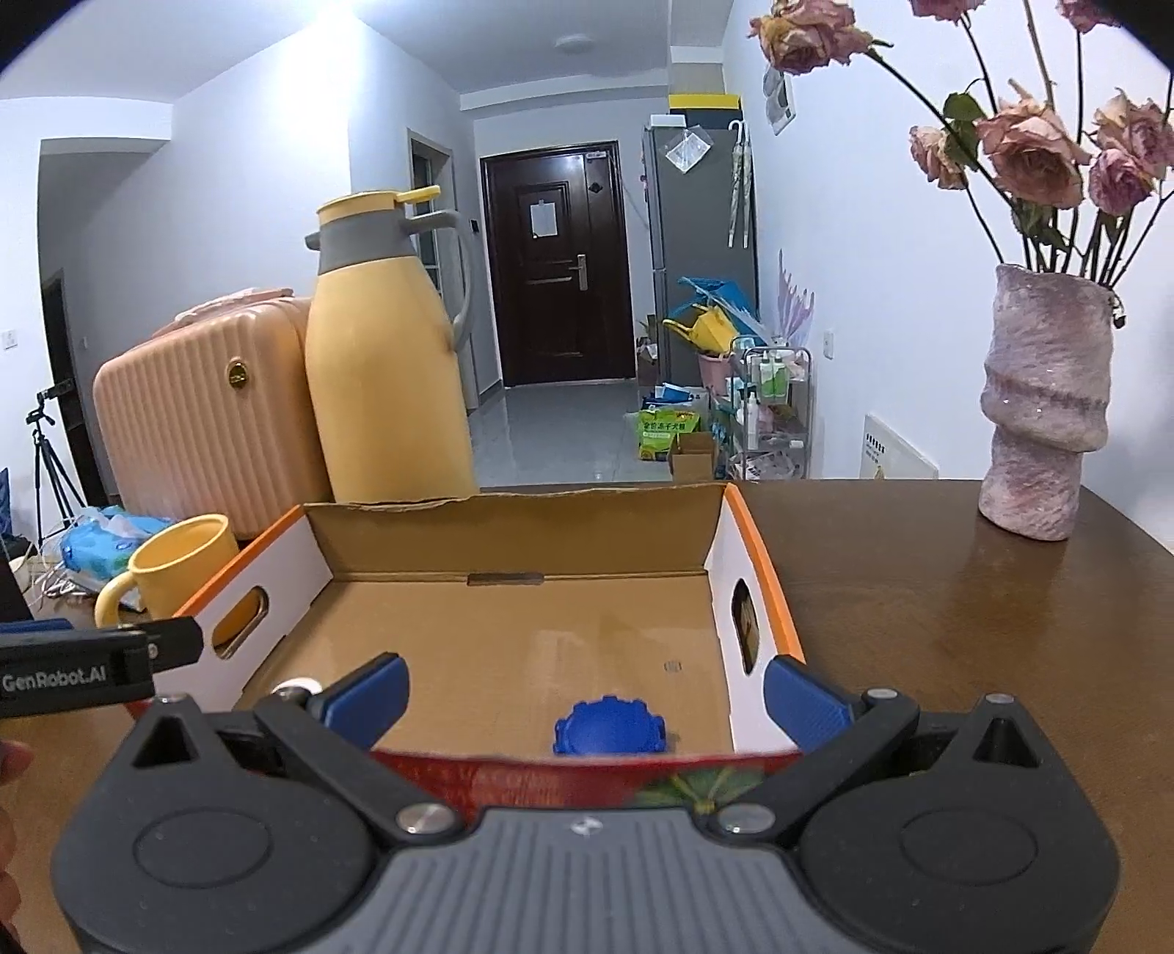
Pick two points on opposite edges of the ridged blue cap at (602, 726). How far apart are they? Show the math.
Actual span: about 5.2 cm
Endpoints: (555, 727), (666, 725)
Apparent span = sqrt((666 - 555)^2 + (727 - 725)^2) = 111 px
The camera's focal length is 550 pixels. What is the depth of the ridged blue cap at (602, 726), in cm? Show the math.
Depth = focal length * actual span / apparent span = 550 * 5.2 / 111 = 25.8 cm
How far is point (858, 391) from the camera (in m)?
1.368
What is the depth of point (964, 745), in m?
0.064
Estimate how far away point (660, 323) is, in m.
2.783
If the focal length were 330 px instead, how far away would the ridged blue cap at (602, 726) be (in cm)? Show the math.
Depth = focal length * actual span / apparent span = 330 * 5.2 / 111 = 15.5 cm
